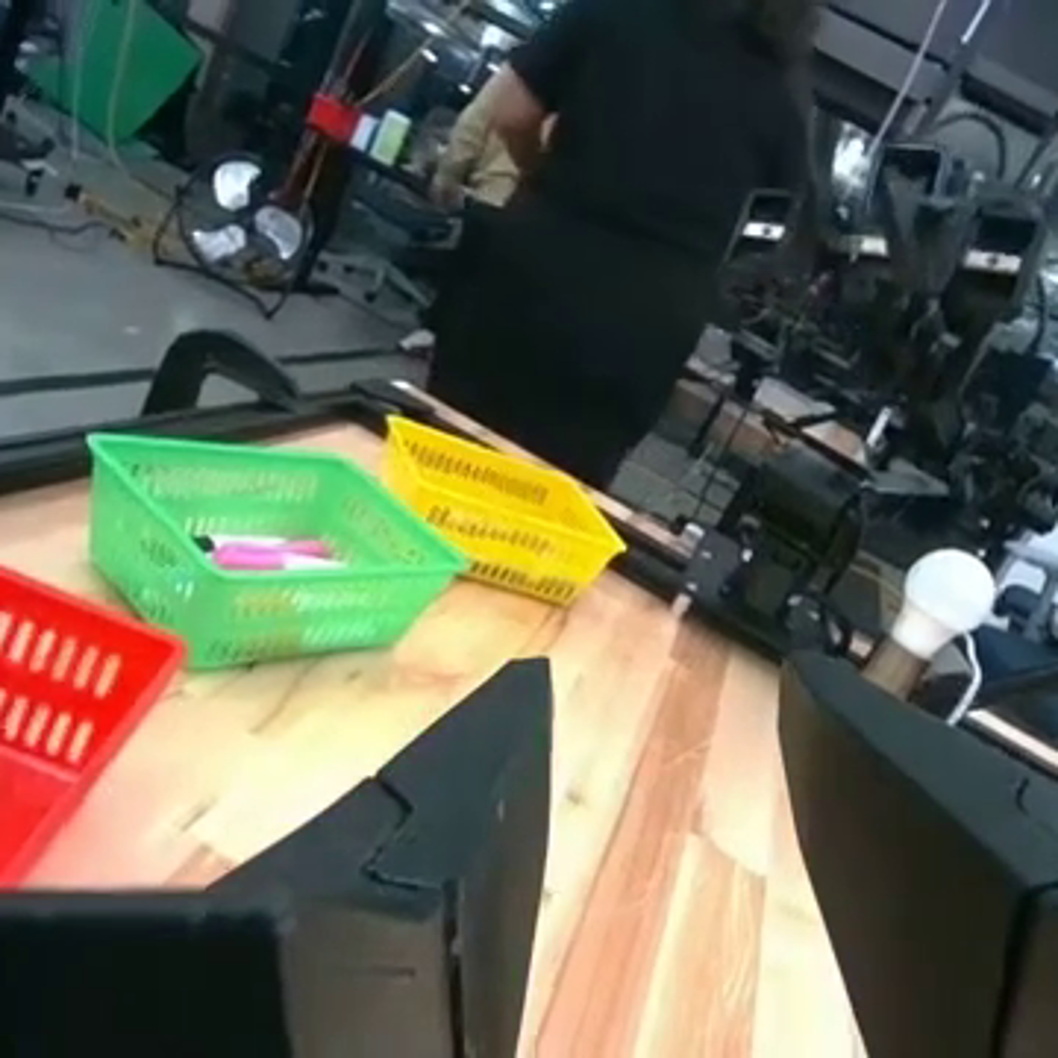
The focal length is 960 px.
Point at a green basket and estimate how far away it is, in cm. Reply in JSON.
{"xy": [233, 486], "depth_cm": 48.0}
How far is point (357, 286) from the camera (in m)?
4.85
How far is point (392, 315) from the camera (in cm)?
491.1
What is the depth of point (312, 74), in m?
4.78
